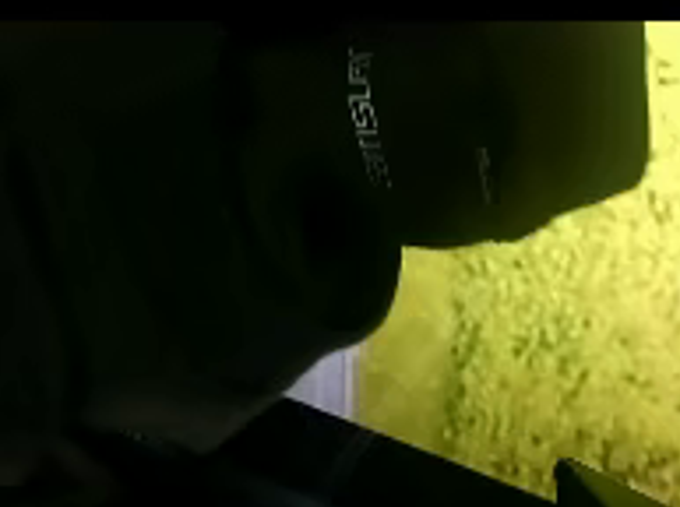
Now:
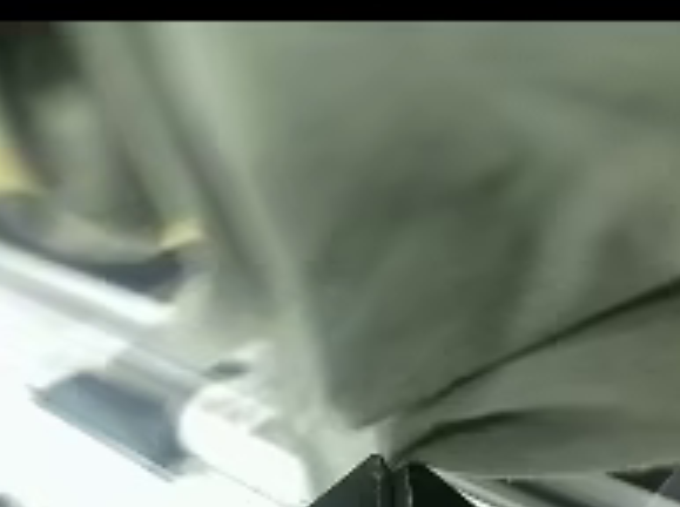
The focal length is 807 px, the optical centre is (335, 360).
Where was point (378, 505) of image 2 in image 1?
on the gripper
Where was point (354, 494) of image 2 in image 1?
on the gripper
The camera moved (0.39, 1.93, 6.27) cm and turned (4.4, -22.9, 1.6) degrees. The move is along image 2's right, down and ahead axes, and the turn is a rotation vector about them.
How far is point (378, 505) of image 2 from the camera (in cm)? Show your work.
Same point in image 1: it moves with the camera, so can't triangulate
Depth by eye: about 13.8 cm
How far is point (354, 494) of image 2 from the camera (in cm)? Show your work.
Same point in image 1: it moves with the camera, so can't triangulate
Depth by eye: about 14.2 cm
